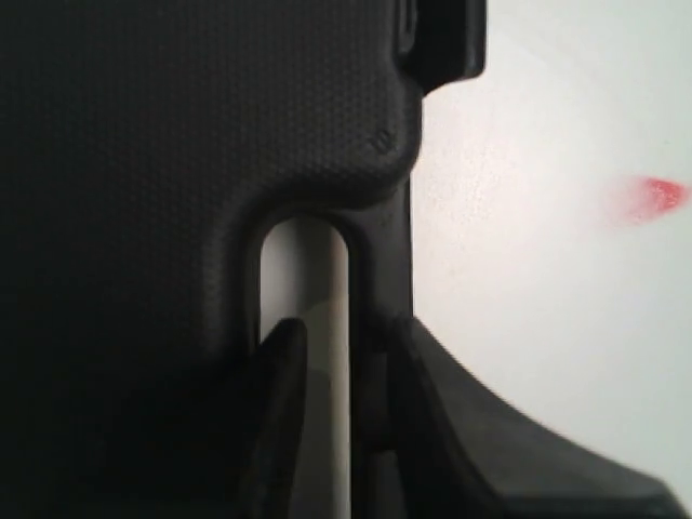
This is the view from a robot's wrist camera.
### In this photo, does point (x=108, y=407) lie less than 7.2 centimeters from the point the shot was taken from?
No

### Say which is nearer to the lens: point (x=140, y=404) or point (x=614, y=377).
Point (x=140, y=404)

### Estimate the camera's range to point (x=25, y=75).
9.6 centimeters

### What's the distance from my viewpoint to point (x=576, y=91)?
16.8 centimeters

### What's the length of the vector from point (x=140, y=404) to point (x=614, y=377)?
14.7 centimeters

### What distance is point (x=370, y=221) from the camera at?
11.8 centimeters

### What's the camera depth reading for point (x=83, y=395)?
9.8 centimeters

